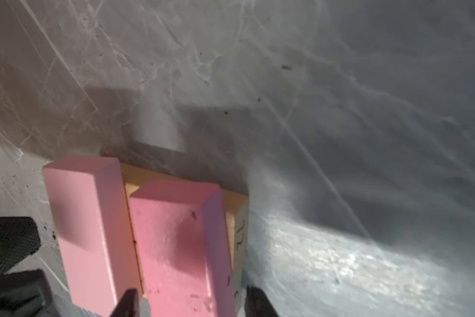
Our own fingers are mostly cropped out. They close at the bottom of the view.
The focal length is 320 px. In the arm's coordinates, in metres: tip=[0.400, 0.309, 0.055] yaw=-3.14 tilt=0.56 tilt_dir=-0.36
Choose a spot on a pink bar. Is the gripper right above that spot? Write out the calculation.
Pink bar: pixel (176, 209)
Where the gripper would land: (202, 288)
Gap right in the picture ≈ -0.009 m
Gap up in the picture ≈ 0.023 m
Picture right, in the arm's axes = (cos(yaw), sin(yaw)) = (cos(-3.14), sin(-3.14)) = (-1.000, -0.002)
Picture up, in the arm's axes = (-sin(yaw), cos(yaw)) = (0.002, -1.000)
Move = gap right * picture right + gap up * picture up = -0.009 * (-1.000, -0.002) + 0.023 * (0.002, -1.000) = (0.009, -0.023) m
Target = tip + move = (0.400, 0.309) + (0.009, -0.023) = (0.409, 0.286) m
Length of the move = sqrt(0.009^2 + (-0.023)^2) = 0.025 m
Lined up (within 0.02 m)? 0.025 >= 0.02, so no
